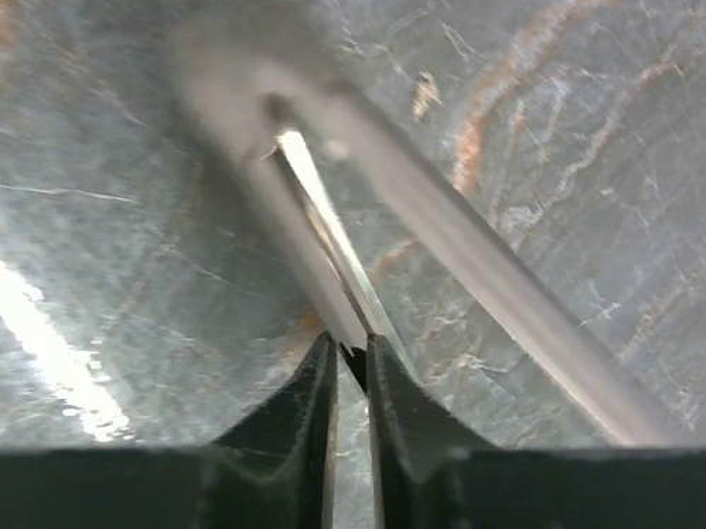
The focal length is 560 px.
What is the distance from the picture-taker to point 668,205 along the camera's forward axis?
0.178 meters

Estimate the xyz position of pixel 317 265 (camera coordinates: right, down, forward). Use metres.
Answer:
(-0.009, 0.000, 0.147)

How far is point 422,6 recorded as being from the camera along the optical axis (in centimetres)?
13.2

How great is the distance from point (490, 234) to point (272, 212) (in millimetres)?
64

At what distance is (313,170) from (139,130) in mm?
41

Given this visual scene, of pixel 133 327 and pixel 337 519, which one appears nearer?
pixel 133 327

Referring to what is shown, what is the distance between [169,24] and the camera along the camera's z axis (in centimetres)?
11.7

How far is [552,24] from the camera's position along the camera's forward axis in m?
0.144

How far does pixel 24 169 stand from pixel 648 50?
16.4cm

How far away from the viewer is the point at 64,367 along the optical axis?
0.136 metres

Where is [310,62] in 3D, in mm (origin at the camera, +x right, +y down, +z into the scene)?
(-10, -47, 129)

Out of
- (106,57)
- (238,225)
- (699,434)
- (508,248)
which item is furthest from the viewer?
(699,434)

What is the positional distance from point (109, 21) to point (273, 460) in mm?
95

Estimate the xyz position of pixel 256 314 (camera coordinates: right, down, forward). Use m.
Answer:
(-0.025, 0.013, 0.147)

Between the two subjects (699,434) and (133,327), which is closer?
(133,327)

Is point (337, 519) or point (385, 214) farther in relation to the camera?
point (337, 519)

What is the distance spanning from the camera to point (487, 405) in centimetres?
18.4

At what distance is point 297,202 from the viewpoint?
5.50 inches

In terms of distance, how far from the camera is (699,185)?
0.180 meters

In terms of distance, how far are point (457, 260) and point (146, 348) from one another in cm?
8.8

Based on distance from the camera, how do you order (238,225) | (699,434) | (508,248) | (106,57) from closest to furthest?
(106,57), (238,225), (508,248), (699,434)

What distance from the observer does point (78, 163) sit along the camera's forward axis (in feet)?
0.397

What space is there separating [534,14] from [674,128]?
0.063 meters
